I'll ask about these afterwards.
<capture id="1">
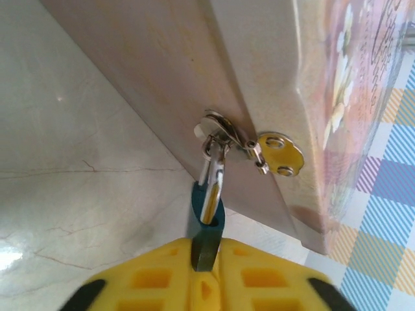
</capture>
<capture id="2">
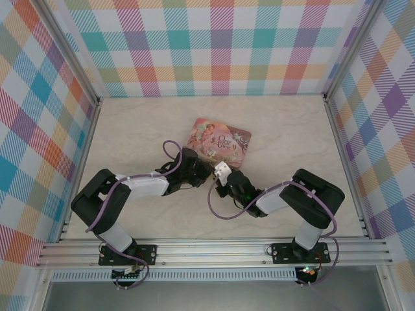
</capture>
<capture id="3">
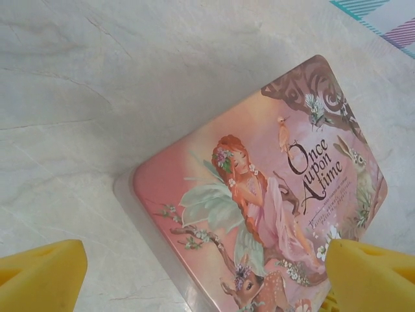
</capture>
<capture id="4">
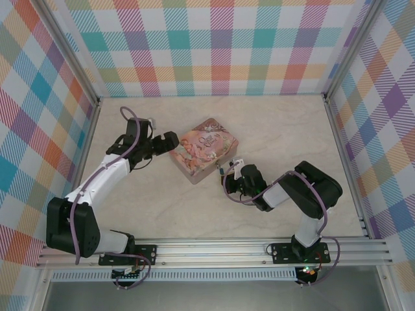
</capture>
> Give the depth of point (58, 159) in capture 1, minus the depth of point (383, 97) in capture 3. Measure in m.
-0.397
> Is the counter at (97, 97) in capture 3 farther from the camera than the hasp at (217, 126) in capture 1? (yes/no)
yes
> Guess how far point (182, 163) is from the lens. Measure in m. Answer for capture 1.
0.153
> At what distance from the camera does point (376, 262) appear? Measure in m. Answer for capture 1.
0.555
